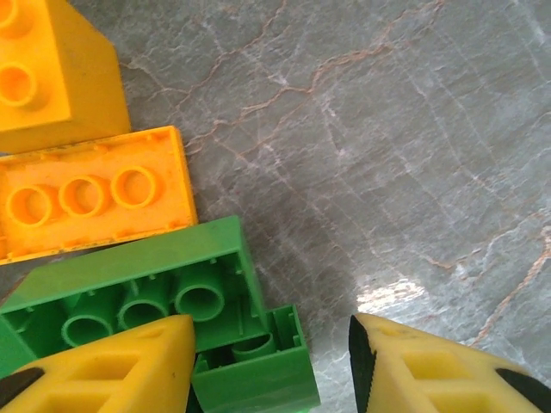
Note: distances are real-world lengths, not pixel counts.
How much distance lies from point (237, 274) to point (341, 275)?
0.041 metres

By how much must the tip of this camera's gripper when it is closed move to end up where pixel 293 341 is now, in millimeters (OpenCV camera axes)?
(5, 3, 3)

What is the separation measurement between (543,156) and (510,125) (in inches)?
0.65

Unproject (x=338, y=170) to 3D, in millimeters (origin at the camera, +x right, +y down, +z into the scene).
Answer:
(23, -13, 116)

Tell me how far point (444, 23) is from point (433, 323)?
10.4 centimetres

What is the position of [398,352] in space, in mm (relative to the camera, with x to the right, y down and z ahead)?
(26, 30, 69)

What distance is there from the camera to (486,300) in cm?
12.1

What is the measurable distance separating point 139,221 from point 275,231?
0.044m

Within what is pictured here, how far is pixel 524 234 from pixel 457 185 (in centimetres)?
3.1

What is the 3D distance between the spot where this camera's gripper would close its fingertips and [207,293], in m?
0.022

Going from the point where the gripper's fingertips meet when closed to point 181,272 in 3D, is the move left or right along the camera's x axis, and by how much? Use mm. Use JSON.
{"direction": "left", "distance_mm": 26}

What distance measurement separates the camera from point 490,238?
119 millimetres

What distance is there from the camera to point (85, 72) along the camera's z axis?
0.086 metres

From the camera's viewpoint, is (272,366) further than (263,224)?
No

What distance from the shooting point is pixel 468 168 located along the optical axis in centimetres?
11.7

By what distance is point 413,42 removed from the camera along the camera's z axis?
11.4 centimetres

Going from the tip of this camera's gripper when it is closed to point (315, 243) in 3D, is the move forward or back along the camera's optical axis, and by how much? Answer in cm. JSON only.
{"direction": "forward", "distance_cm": 2.4}

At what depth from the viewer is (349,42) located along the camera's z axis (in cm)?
11.3

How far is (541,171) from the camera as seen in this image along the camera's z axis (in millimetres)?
118

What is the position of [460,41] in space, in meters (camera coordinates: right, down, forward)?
(0.064, -0.056, 0.114)

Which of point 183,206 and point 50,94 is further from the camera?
point 183,206

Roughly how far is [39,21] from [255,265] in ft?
0.287

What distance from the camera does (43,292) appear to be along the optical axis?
8.7cm

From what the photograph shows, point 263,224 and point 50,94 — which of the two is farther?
point 263,224

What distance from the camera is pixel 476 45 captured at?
114 mm
